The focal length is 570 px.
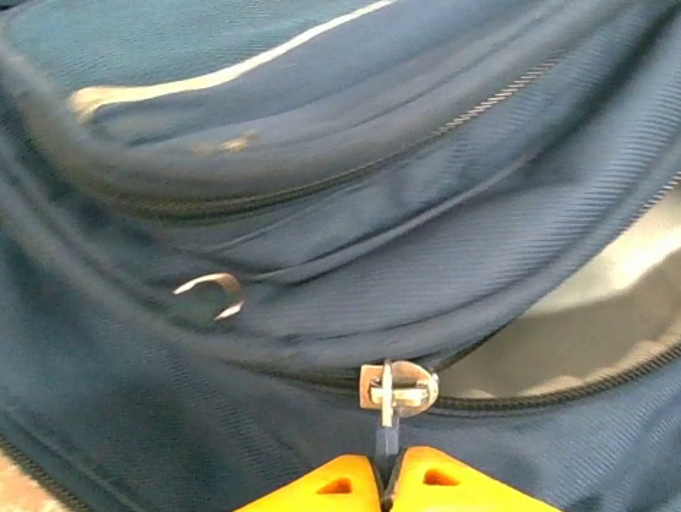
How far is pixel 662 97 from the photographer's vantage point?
4.42 inches

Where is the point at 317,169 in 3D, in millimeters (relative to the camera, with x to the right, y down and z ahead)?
(-4, -16, 107)

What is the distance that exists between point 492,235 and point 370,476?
5.3cm

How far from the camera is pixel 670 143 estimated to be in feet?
0.372

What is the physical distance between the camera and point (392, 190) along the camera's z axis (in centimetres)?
11.1

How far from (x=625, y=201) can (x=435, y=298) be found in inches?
1.77

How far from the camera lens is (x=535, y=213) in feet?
0.359

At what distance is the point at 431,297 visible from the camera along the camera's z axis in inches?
4.25

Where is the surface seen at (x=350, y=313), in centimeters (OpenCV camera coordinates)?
(0.2, 1.1, 11.1)

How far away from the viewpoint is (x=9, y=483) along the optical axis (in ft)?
0.610

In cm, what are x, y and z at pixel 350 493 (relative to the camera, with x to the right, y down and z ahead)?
(0.1, 3.2, 7.6)

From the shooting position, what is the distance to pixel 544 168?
0.114 metres

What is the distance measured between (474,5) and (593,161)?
40mm

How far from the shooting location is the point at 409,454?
0.086 meters

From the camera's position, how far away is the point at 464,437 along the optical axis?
12.3cm
